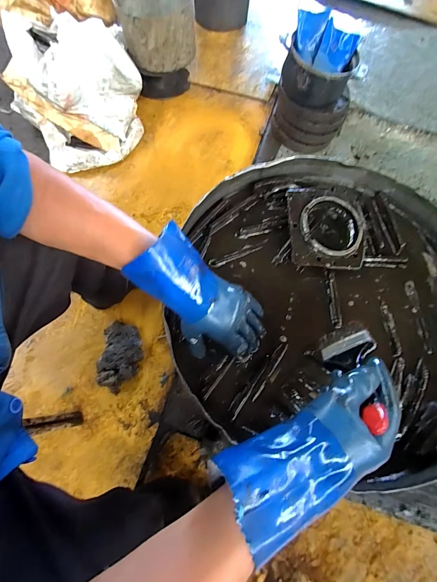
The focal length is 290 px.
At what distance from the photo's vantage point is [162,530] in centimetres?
25.7

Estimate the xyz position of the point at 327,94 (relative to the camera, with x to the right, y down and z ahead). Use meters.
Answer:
(0.348, -0.628, 0.914)

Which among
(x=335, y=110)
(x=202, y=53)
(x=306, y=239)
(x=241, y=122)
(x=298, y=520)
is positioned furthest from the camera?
(x=202, y=53)

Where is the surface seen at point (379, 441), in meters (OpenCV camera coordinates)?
(0.145, 0.135, 0.256)

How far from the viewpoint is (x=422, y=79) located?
4.199 feet

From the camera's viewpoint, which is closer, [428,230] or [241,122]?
[428,230]

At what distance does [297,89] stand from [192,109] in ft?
1.587

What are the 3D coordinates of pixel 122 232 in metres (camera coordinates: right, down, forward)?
(-0.122, -0.075, 0.369)

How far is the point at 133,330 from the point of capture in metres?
0.849

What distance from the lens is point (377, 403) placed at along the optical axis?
0.278 m

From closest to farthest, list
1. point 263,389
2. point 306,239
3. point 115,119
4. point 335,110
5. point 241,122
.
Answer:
1. point 263,389
2. point 306,239
3. point 335,110
4. point 115,119
5. point 241,122

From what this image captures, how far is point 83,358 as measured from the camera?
83.9 centimetres

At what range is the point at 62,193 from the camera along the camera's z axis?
0.346m

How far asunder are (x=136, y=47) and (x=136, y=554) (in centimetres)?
141.2

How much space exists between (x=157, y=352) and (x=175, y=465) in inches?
11.80

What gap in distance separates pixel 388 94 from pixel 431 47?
1.497 ft

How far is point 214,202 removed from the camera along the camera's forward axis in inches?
22.57

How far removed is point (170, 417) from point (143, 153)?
981 millimetres

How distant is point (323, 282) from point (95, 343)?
665 mm

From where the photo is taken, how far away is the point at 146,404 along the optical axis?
0.798 meters

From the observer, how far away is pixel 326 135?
1041mm

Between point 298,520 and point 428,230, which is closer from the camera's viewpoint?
point 298,520

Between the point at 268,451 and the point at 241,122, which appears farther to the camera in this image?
the point at 241,122
